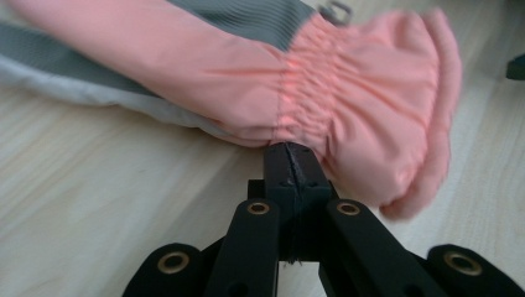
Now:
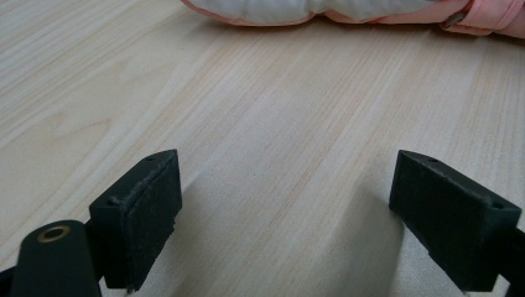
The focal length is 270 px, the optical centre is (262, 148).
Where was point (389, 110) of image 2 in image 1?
hidden
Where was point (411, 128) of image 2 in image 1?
hidden
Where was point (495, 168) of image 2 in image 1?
out of view
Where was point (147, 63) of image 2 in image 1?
[104, 189]
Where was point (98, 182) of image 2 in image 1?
out of view
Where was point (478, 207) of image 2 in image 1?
on the gripper
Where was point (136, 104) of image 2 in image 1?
[92, 249]
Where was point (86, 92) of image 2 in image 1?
[30, 231]
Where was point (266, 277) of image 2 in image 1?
out of view
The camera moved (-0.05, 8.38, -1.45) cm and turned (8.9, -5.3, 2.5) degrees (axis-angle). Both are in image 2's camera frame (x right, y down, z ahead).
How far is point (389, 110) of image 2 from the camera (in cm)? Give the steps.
Same point in image 1: hidden, so can't triangulate
Depth ≈ 12.4 cm
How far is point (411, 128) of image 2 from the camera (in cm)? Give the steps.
Same point in image 1: hidden, so can't triangulate
Depth ≈ 11.9 cm
